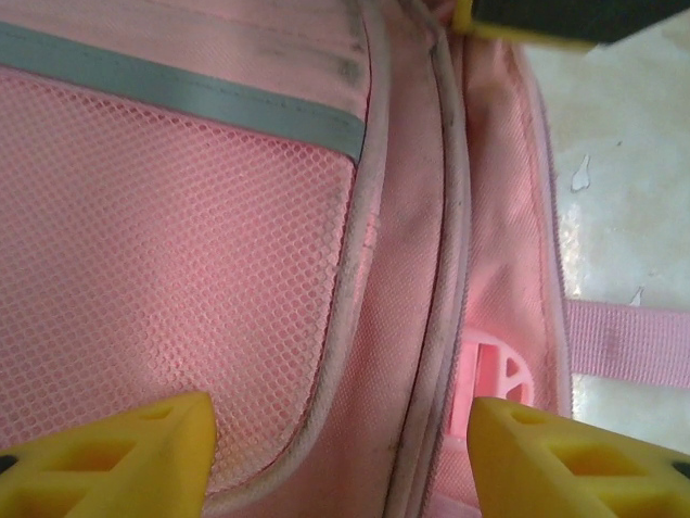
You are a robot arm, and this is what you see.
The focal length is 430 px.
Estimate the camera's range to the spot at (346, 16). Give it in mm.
108
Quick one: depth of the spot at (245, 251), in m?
0.097
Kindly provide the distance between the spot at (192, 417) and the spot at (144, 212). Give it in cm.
4.7
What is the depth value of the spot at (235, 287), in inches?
3.8
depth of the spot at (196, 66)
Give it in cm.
10.1
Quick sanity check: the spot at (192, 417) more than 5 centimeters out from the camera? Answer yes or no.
yes
